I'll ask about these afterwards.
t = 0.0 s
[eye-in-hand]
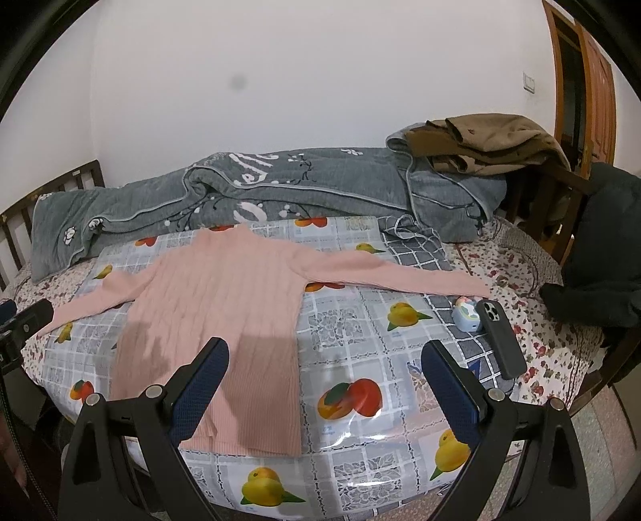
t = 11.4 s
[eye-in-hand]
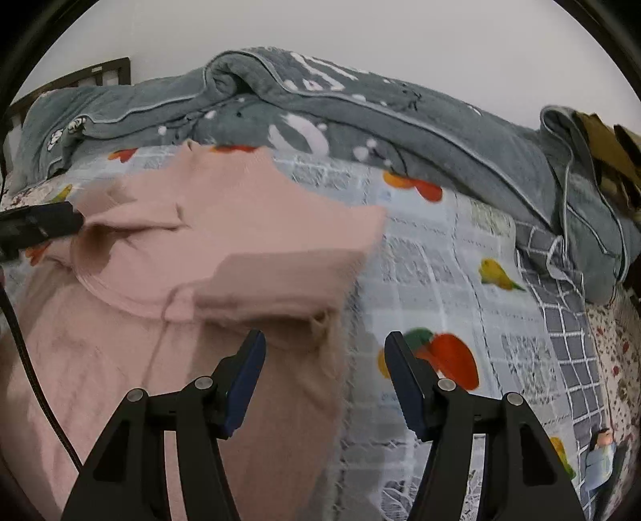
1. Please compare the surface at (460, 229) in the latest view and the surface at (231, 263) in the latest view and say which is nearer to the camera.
The surface at (231, 263) in the latest view
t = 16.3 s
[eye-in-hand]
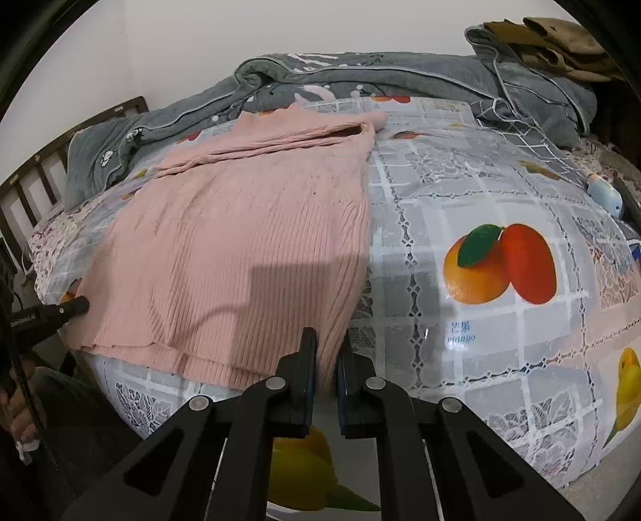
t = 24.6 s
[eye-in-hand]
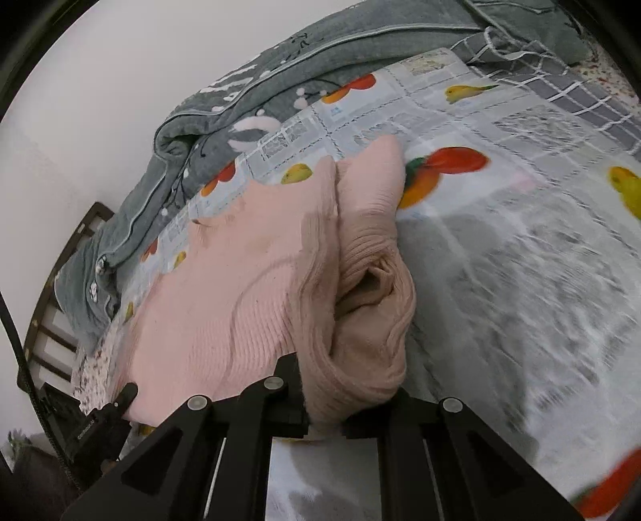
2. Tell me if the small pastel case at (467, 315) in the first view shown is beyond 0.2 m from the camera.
Yep
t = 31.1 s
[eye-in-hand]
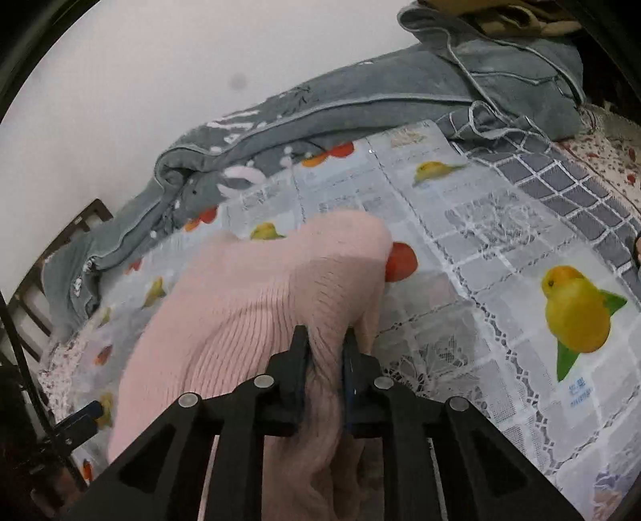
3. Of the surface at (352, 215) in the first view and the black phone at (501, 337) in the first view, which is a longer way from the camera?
The surface at (352, 215) in the first view
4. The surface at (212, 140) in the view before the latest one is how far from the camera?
About 0.367 m
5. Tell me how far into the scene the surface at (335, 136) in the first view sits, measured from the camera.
About 0.881 m
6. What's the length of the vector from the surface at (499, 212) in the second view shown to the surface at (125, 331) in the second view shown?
About 0.447 m
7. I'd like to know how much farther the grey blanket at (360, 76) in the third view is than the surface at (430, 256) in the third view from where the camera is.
About 0.289 m
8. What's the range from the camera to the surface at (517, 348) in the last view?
About 0.093 m
